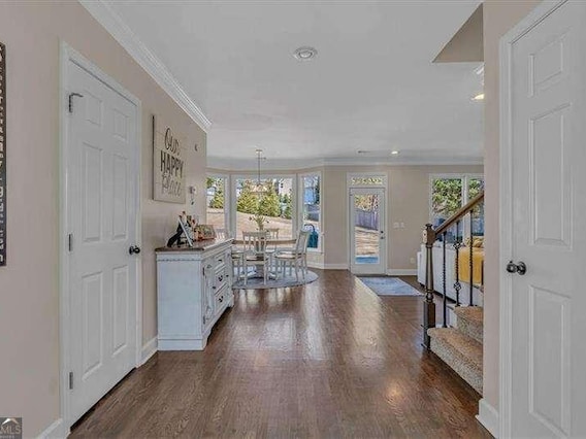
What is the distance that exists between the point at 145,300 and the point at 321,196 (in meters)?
5.85

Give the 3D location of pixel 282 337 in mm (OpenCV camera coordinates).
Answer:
(-107, 1151, 3561)

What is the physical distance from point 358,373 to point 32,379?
2.03m

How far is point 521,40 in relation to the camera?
1776 mm

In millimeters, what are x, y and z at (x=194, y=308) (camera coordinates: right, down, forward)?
(-871, 788, 3214)

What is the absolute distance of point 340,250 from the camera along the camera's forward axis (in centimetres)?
830

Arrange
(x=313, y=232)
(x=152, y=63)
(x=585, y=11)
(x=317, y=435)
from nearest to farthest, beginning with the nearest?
(x=585, y=11) → (x=317, y=435) → (x=152, y=63) → (x=313, y=232)

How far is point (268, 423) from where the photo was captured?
6.81ft

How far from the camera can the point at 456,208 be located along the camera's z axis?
8289 mm

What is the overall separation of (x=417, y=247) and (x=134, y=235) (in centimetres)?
670

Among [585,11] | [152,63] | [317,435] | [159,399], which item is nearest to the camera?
[585,11]

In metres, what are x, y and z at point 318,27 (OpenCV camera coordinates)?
(0.17, -1.33, 2.53)

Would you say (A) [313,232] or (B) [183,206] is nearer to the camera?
(B) [183,206]

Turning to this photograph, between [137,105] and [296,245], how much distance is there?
14.3 feet

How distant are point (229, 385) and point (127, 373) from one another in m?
0.80

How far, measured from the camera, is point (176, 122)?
12.5 feet

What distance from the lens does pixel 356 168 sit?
8272 millimetres

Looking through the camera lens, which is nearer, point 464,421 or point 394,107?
point 464,421

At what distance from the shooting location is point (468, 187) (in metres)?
8.27

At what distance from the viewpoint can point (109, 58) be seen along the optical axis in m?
2.44

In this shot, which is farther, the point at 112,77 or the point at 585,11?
the point at 112,77

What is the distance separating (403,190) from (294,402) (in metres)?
6.64

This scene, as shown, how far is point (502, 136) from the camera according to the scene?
1891mm
